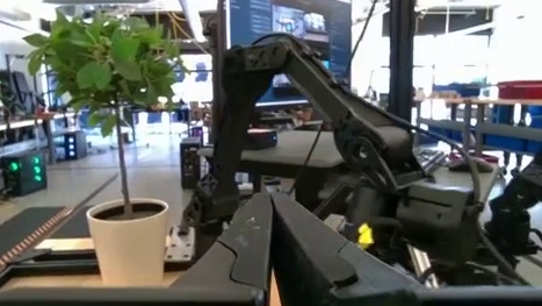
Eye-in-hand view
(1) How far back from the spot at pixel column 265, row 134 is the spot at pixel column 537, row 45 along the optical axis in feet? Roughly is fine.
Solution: Roughly 14 ft
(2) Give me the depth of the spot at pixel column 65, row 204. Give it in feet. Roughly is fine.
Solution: Roughly 12 ft
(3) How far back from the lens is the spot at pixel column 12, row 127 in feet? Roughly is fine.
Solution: Roughly 13 ft
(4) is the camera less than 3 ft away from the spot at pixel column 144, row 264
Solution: Yes
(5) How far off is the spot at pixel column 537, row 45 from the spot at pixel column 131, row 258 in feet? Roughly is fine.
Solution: Roughly 21 ft
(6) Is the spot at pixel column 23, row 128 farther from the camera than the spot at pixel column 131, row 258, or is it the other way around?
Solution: The spot at pixel column 23, row 128
